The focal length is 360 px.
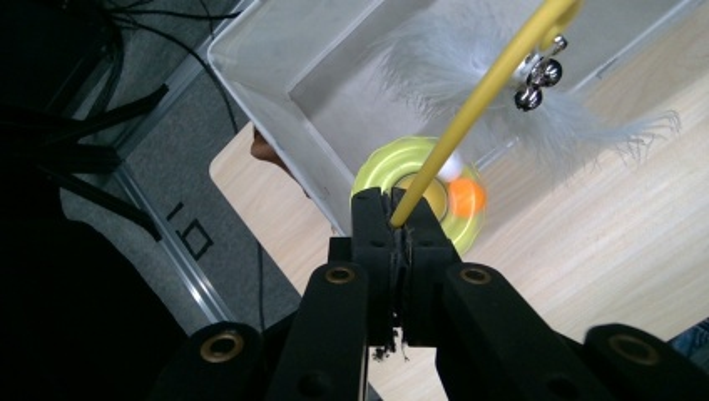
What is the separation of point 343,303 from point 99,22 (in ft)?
5.566

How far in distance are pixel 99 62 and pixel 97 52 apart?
44mm

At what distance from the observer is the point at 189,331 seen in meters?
1.380

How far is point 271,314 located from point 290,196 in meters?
0.851

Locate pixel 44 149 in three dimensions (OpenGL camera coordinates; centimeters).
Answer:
(-99.1, 16.2, -115.4)

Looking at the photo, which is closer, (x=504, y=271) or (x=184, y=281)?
(x=504, y=271)

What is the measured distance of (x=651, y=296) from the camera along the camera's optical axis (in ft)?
1.474

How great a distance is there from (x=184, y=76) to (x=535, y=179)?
1.288 m

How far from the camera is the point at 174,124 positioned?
4.440 feet

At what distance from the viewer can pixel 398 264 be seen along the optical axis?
9.2 cm

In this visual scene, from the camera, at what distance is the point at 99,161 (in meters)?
1.357

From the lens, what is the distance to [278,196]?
575 millimetres

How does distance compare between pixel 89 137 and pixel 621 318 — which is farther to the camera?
pixel 89 137

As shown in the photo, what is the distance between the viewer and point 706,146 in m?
0.428

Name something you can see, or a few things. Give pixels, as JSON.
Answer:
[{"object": "bin", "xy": [266, 92]}, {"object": "orange ball", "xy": [467, 196]}]

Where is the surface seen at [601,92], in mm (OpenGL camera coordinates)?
(313, 135, -452)

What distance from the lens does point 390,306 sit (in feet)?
0.292

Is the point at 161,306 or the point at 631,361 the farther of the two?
the point at 161,306
